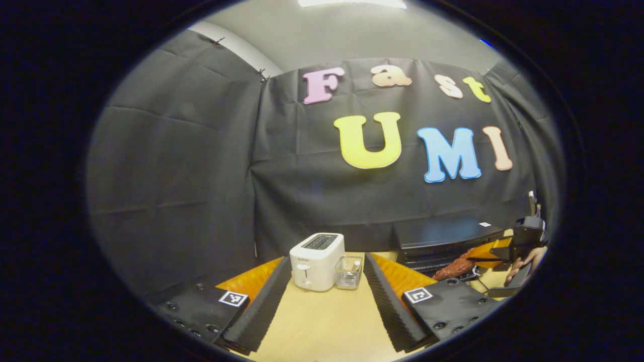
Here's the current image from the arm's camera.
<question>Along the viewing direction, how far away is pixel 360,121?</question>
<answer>I'd say 82 cm.</answer>
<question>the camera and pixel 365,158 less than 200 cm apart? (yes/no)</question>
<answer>Yes.</answer>
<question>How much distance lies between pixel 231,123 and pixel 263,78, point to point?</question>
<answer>Looks like 74 cm.</answer>
